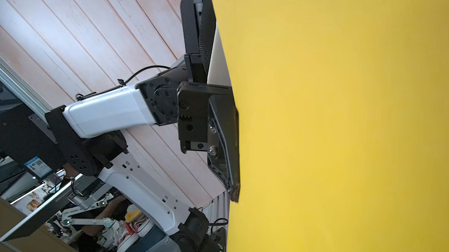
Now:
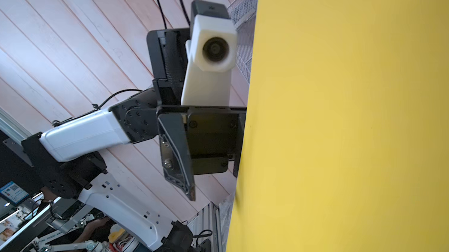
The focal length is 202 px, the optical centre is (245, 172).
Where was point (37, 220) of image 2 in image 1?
[60, 195]
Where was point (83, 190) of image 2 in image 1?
[104, 169]
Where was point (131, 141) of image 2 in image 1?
[157, 123]
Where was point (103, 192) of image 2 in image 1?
[123, 173]
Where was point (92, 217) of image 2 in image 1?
[111, 196]
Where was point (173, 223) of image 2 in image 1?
[190, 210]
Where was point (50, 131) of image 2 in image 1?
[74, 106]
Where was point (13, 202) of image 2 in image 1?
[38, 176]
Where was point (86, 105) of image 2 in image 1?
[107, 83]
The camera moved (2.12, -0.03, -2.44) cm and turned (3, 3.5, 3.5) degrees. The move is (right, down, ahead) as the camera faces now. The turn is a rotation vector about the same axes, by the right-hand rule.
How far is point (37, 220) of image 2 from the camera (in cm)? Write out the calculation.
Same point in image 1: (60, 195)
Lens distortion: small
Corrected for the turn = (60, 195) rotated by (-3, -3.5, -3.5) degrees = (36, 220)
Parallax in x = 36 - 37 = -1 px, too small to triangulate
Estimated depth ~ 74.3 cm
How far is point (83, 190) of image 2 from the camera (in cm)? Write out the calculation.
Same point in image 1: (104, 169)
Lens distortion: small
Corrected for the turn = (104, 169) rotated by (-3, -3.5, -3.5) degrees = (85, 189)
Parallax in x = 85 - 83 = 2 px, too small to triangulate
Estimated depth ~ 39.4 cm
